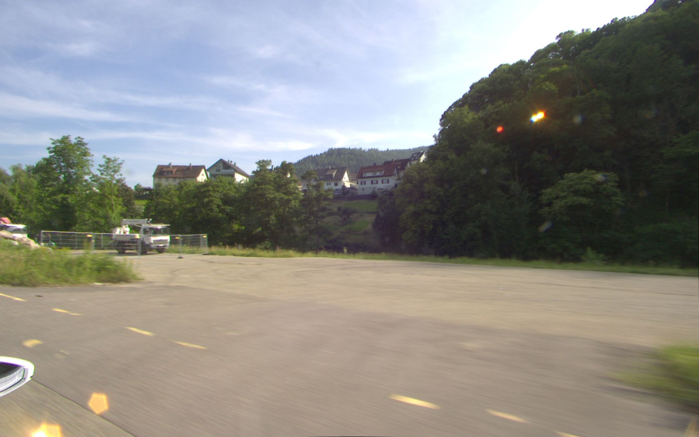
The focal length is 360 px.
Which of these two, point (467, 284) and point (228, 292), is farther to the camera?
point (467, 284)

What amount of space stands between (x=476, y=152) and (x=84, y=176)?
2445 inches

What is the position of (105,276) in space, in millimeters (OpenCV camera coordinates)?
(-8277, 1665, 12109)

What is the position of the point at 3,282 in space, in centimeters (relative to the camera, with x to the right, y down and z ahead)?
(-1014, 161, 1045)

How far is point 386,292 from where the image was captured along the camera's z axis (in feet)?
38.6

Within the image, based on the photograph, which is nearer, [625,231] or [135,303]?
[135,303]

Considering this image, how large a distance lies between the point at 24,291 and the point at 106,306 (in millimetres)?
3708

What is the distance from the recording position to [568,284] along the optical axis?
1605 centimetres

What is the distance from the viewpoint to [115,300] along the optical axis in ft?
27.9

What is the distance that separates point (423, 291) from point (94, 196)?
4816 cm

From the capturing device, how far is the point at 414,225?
70916 mm

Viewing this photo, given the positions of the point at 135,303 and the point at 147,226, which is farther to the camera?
the point at 147,226

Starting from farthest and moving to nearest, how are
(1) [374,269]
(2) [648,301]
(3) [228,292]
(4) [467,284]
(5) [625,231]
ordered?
(5) [625,231] > (1) [374,269] > (4) [467,284] > (2) [648,301] > (3) [228,292]

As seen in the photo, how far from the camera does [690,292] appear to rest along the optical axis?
13.7m

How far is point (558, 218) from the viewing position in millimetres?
55852

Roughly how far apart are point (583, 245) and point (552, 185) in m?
11.6

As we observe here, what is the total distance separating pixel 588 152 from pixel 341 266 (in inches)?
2522

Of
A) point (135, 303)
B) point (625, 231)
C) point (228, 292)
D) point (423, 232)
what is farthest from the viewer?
point (423, 232)

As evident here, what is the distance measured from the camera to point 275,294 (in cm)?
1035

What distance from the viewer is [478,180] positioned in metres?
63.0

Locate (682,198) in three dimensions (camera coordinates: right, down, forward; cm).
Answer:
(5100, -389, 5488)

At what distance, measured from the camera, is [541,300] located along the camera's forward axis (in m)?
10.9

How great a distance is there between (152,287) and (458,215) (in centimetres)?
7097
